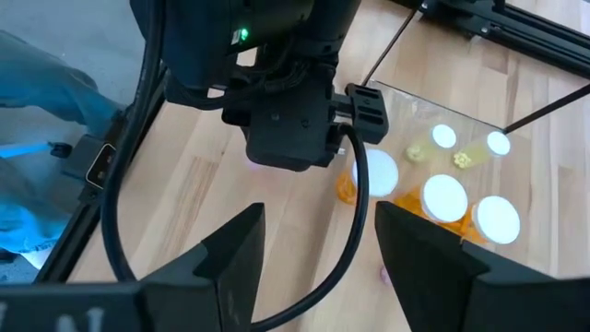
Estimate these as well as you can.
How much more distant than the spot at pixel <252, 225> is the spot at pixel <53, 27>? roughly 1174 mm
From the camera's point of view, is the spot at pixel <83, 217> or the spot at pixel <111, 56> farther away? the spot at pixel <111, 56>
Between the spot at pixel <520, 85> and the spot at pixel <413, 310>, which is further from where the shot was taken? the spot at pixel <520, 85>
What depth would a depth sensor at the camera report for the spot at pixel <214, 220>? roughly 348 mm
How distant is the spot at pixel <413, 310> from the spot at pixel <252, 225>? roughly 50 mm
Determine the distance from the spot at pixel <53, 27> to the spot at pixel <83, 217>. roughly 1384 mm
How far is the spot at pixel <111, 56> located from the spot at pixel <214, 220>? roughly 1252 mm
